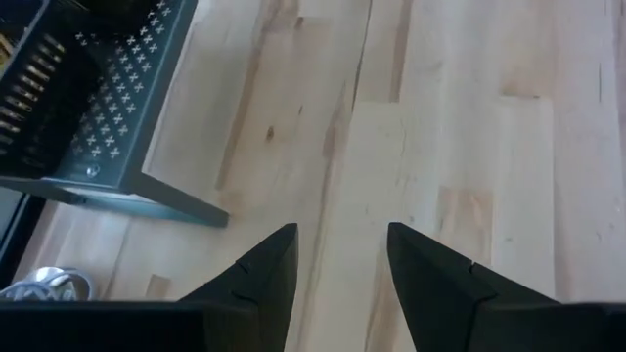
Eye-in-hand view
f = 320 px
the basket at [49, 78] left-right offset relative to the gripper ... Left 17.1 centimeters
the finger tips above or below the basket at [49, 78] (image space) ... Below
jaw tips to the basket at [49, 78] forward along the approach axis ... 10.1 centimeters
